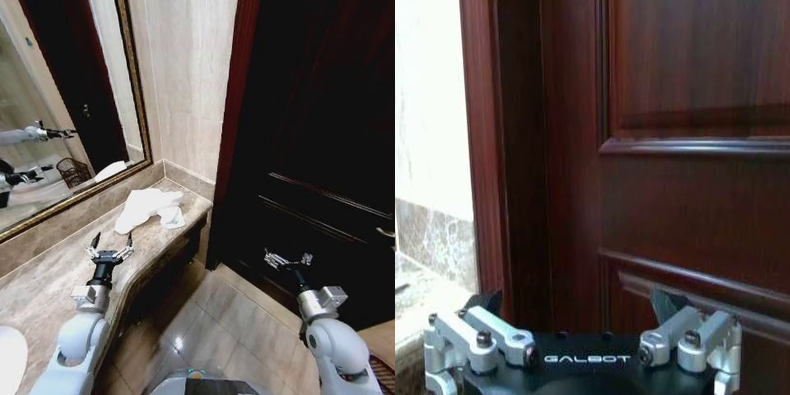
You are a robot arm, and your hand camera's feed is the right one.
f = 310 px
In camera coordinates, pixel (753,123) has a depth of 39.6 centimeters.
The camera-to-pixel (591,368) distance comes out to 12.5 centimeters.
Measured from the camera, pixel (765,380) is 42.0 centimeters away.
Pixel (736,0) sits 39.0 centimeters from the camera.
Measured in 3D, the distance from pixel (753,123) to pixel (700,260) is 14.9 centimeters.
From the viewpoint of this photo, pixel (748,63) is 39.1 centimeters away.
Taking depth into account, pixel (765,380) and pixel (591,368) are 38.8 centimeters apart.
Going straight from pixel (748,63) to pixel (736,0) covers 5.9 centimeters.
